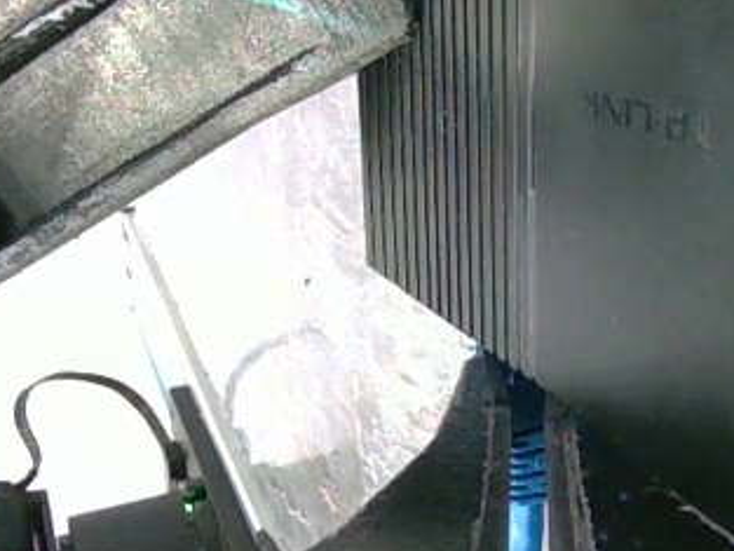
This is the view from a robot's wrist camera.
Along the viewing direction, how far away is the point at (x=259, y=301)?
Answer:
36.9 cm
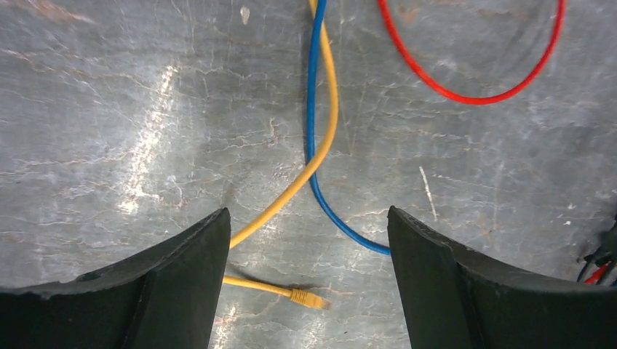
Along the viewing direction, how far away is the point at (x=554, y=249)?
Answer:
41.3 cm
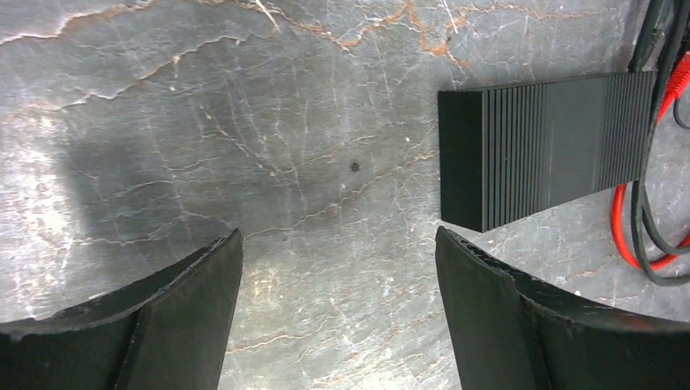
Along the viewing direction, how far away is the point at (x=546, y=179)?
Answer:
19.5 cm
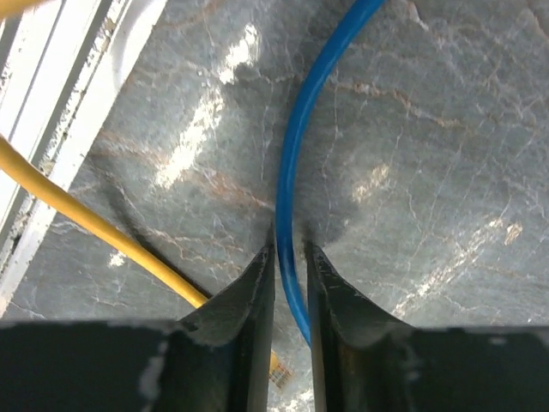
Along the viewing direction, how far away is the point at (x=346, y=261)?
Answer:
15.1 cm
